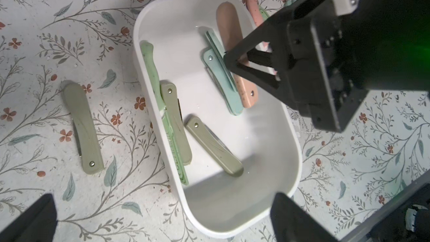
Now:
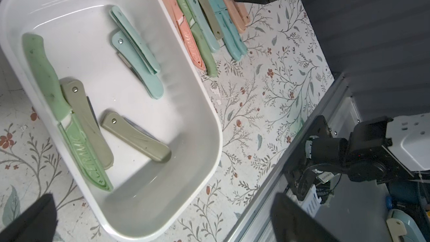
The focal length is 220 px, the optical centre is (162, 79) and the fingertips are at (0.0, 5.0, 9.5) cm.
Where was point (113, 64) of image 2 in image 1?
[202, 76]
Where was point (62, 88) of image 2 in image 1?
[160, 88]
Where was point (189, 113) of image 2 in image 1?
[266, 136]
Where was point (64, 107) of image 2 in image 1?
[160, 103]
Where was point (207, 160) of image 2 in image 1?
[280, 188]
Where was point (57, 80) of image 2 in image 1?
[158, 80]
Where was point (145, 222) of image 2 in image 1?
[213, 222]
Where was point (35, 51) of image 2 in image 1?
[146, 55]
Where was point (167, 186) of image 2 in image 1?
[235, 200]
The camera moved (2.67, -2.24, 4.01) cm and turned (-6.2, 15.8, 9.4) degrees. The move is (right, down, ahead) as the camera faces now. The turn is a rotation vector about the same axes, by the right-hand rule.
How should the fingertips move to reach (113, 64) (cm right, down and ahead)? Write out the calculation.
Same point in image 1: (202, 76)
Lens distortion: small
With the camera's turn undone = (202, 76) rotated by (6.2, -15.8, -9.4) degrees = (138, 51)
Parallax in x = 138 − 113 = 25 px
Pixels from centre = 138 − 162 = -24 px
Depth = (focal length × move right − pixels from centre × move ahead) ÷ parallax = (220 × 2.67 − (-24) × 4.01) ÷ 25 = (587.4 − (-96.24)) ÷ 25 = 683.64 ÷ 25 = 27.3 cm
Right of the camera ≈ -6.1 cm
Down from the camera ≈ -1.7 cm
From the fingertips = (right, down, depth) − fingertips = (-6.1, -1.7, 27.3) − (0.0, 5.0, 9.5) = (-6.1, -6.7, 17.8) cm
If I closed now, would that point be between the fingertips? no
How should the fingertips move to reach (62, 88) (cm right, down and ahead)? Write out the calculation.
Same point in image 1: (160, 88)
Lens distortion: small
With the camera's turn undone = (160, 88) rotated by (6.2, -15.8, -9.4) degrees = (97, 69)
Parallax in x = 97 − 62 = 35 px
Pixels from centre = 97 − 162 = -65 px
Depth = (focal length × move right − pixels from centre × move ahead) ÷ parallax = (220 × 2.67 − (-65) × 4.01) ÷ 35 = (587.4 − (-260.65)) ÷ 35 = 848.05 ÷ 35 = 24.2 cm
Right of the camera = (x − centre x) × depth ÷ focal length = (62 − 162) × 24.2 ÷ 220 = -11.0 cm
Down from the camera = (y − centre y) × depth ÷ focal length = (88 − 79) × 24.2 ÷ 220 = 1.0 cm
From the fingertips = (right, down, depth) − fingertips = (-11.0, 1.0, 24.2) − (0.0, 5.0, 9.5) = (-11.0, -4.0, 14.7) cm
If I closed now, would that point be between the fingertips? no
